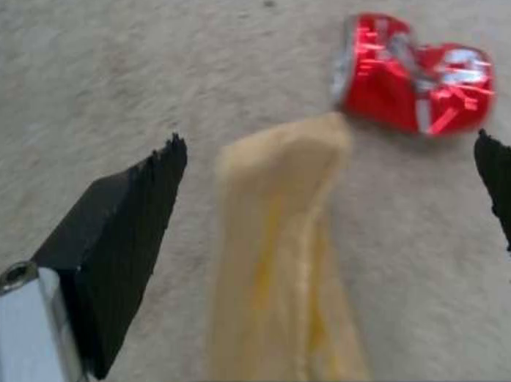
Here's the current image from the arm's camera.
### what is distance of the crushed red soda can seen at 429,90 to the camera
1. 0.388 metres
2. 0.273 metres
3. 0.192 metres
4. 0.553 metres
2

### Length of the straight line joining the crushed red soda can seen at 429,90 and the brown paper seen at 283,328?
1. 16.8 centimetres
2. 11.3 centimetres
1

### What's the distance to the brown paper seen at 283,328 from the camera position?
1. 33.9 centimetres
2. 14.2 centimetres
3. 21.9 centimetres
3

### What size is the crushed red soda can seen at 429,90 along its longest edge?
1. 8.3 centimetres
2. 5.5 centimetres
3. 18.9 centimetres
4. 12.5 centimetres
4

